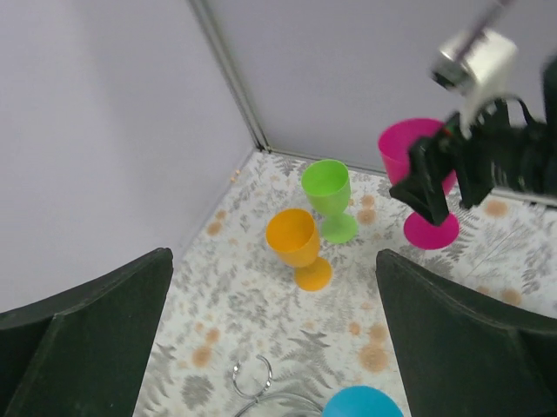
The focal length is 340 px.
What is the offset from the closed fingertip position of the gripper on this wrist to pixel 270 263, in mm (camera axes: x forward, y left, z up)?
(564, 19, -88)

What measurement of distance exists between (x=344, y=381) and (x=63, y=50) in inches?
26.56

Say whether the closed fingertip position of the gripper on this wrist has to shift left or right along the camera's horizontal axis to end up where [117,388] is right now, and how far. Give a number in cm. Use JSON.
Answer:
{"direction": "left", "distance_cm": 4.6}

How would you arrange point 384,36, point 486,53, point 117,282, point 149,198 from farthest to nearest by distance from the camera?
point 149,198 > point 384,36 > point 486,53 > point 117,282

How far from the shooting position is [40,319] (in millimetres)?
73

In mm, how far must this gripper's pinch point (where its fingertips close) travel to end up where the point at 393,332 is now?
58

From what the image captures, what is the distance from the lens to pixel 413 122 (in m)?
0.40

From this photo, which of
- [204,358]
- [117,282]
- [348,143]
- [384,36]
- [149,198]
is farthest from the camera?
[348,143]

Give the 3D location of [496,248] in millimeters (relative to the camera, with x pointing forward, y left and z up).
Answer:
(595, -383, -62)

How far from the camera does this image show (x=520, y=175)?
0.889 ft

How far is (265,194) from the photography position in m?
0.83

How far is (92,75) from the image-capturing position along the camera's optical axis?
0.55 m

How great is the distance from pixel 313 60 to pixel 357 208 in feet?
1.04

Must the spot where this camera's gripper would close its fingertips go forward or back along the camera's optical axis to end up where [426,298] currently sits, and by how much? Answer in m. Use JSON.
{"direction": "back", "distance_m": 0.049}

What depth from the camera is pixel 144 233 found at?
0.71m

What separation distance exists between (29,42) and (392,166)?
51.9 cm

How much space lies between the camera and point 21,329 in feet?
0.21

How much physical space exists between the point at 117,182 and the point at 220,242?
10.16 inches

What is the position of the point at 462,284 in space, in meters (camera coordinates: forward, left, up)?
(0.577, -0.312, -0.123)

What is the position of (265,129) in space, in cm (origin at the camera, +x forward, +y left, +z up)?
(92.8, 4.4, 22.8)

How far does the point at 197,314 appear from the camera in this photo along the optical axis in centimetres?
69.4

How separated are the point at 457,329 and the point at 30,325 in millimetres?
96

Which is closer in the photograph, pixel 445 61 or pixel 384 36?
pixel 445 61

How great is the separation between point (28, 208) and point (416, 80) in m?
0.67

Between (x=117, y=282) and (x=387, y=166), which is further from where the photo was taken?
(x=387, y=166)

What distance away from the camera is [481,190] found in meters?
0.32

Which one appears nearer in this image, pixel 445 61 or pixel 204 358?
pixel 445 61
